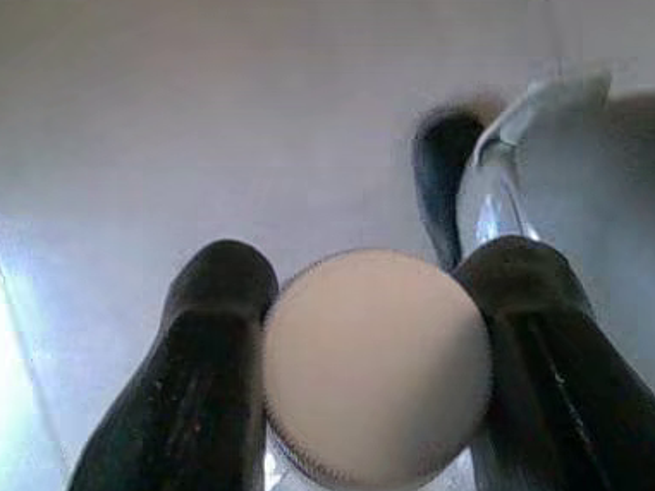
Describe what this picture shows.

Two black gripper fingers sit on either side of a round, pale beige object, with a whitish and grey item and a dark shape at the upper right.

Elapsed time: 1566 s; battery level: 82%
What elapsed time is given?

1566 s

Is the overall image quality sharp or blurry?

Blurry

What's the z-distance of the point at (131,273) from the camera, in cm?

65.5 cm

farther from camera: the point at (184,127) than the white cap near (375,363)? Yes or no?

yes

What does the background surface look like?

It is a plain, pale grey surface with a brighter patch along the left side.

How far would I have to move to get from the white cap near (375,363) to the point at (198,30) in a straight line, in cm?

56.4 cm

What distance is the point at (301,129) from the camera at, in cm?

60.8 cm

